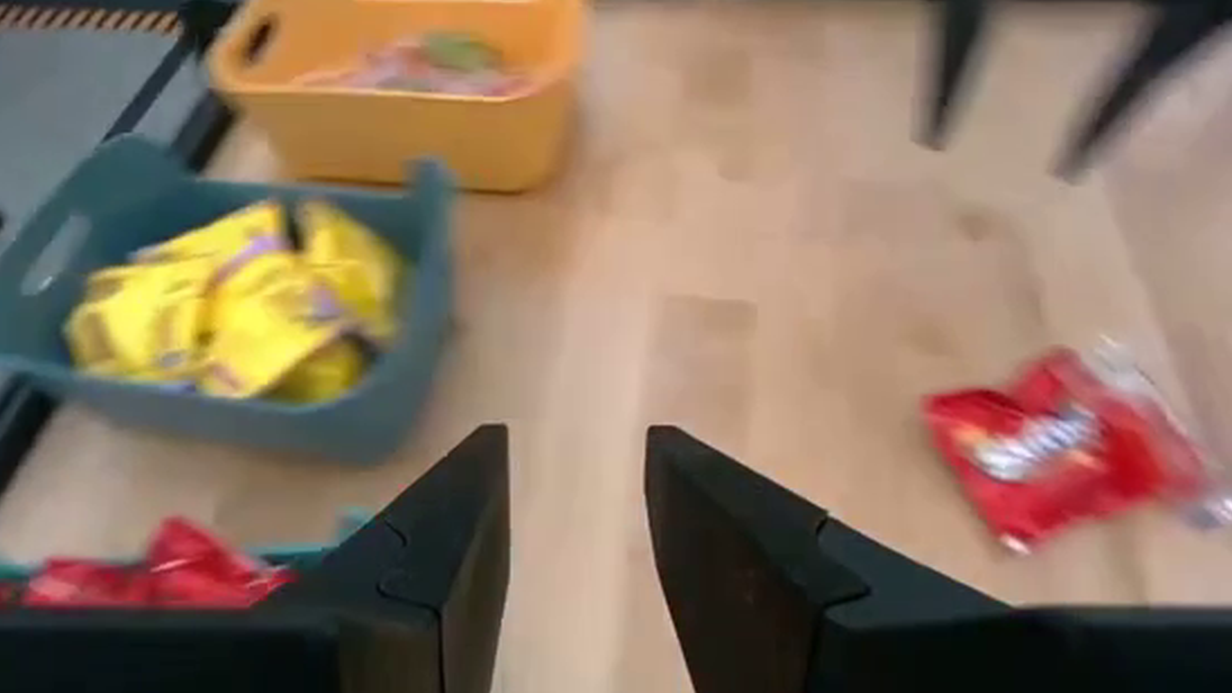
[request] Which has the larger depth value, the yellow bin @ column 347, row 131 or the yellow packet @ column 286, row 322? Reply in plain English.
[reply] When the yellow bin @ column 347, row 131 and the yellow packet @ column 286, row 322 are compared by camera distance, the farther is the yellow bin.
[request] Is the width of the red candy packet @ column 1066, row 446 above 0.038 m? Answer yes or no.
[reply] yes
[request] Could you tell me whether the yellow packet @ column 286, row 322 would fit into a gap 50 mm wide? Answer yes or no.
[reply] no
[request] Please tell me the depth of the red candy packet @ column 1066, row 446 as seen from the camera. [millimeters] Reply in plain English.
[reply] The red candy packet @ column 1066, row 446 lies at roughly 298 mm from the camera.
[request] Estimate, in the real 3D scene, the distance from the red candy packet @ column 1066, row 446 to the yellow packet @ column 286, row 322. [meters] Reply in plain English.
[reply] Measured point to point, the red candy packet @ column 1066, row 446 and the yellow packet @ column 286, row 322 are 0.343 m apart.
